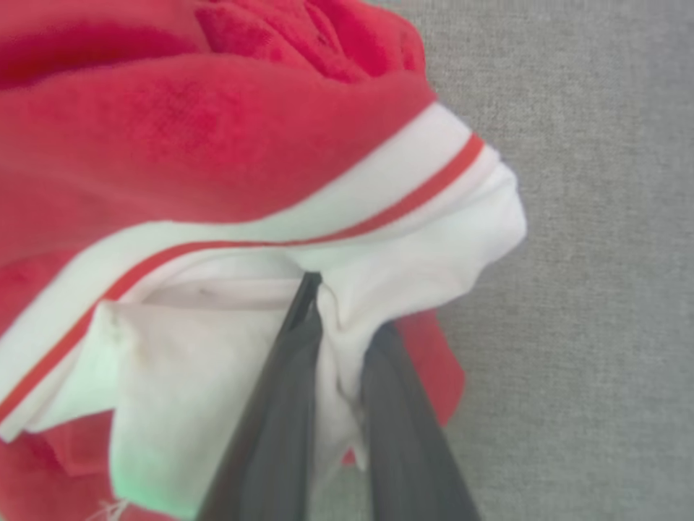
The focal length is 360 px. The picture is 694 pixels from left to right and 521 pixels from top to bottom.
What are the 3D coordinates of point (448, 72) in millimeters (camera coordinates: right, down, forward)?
(38, -71, 131)

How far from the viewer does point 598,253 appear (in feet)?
0.392

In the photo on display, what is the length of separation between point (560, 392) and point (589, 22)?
13.9 centimetres

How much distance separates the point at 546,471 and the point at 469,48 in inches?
6.09

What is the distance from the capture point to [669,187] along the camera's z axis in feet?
0.391

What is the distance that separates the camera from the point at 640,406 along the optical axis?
0.377 feet

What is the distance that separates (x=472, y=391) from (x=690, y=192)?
0.347ft

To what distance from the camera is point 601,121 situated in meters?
0.124

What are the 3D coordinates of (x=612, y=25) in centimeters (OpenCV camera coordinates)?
(10.3, -9.1, 12.8)

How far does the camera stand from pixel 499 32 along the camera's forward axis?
0.131 meters

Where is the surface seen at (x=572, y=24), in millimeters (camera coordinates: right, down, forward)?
(88, -92, 129)

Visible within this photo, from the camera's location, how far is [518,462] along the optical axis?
0.118 meters

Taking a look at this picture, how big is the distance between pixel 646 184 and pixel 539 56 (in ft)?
0.201

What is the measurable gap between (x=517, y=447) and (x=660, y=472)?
49mm

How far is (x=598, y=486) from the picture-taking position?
11.5 cm

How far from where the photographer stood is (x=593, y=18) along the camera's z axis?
0.423 feet

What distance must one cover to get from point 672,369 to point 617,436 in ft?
0.097

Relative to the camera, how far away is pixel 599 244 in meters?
0.120
